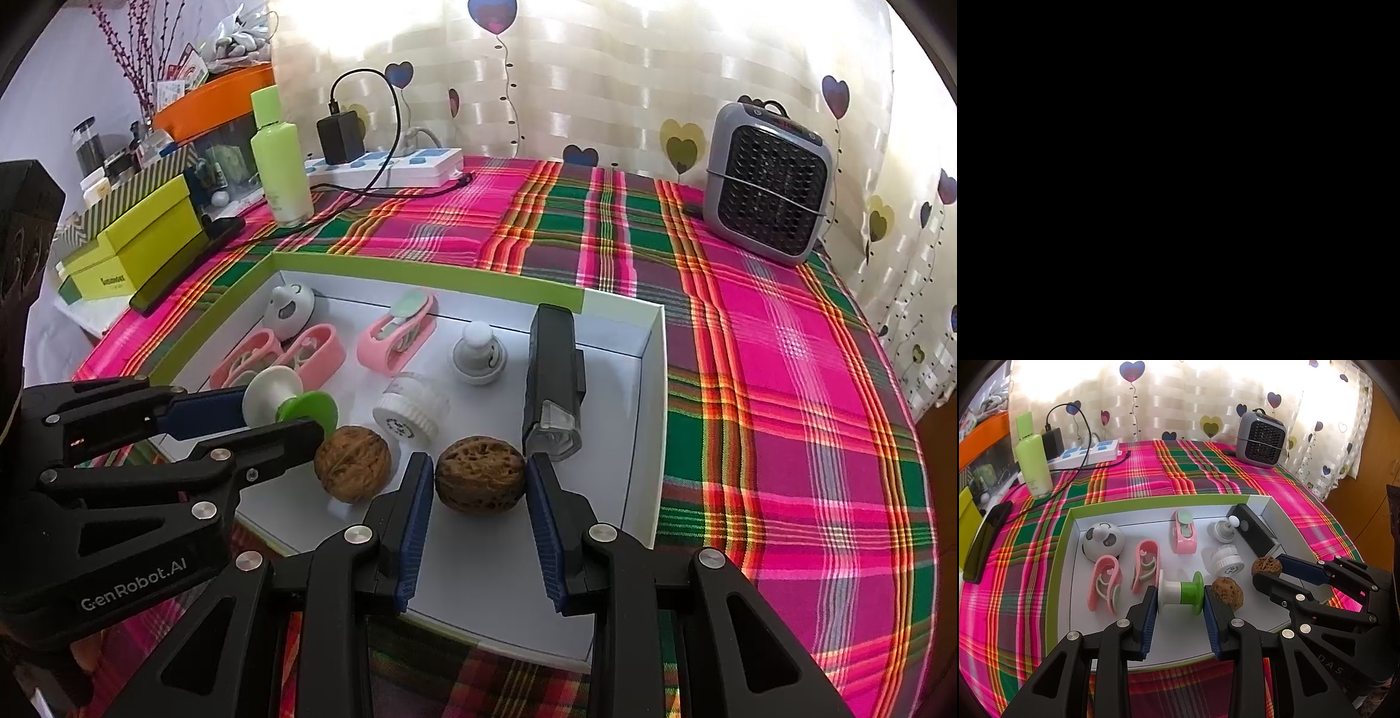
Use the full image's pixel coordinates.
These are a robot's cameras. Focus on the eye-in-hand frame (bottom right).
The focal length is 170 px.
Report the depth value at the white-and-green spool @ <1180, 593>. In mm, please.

About 111 millimeters from the camera.

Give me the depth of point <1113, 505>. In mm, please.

154 millimeters or so.

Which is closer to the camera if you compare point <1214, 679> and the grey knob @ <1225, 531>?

It looks like point <1214, 679> is nearer.

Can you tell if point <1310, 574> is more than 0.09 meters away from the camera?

Yes.

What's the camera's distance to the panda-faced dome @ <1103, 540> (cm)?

About 14.0 centimeters from the camera.

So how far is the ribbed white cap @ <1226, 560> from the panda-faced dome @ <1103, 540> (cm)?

Looks like 10.8 centimeters.

